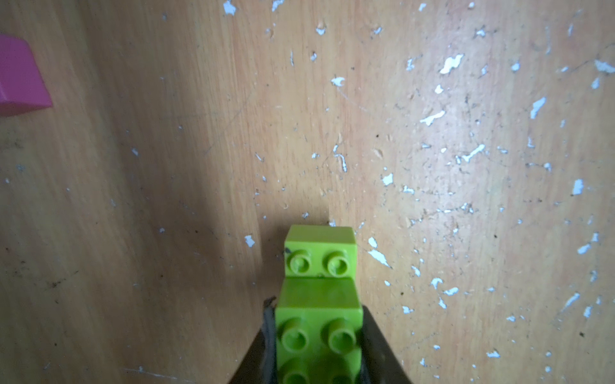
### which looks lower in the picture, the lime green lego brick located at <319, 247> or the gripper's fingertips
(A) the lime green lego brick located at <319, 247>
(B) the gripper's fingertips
(B)

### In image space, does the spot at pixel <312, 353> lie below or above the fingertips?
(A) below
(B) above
(A)

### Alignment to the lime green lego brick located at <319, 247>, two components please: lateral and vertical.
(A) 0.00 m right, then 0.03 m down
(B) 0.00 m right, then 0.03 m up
(B)

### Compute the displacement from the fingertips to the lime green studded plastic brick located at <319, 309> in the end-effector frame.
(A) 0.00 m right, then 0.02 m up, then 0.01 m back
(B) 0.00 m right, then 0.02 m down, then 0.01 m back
(A)

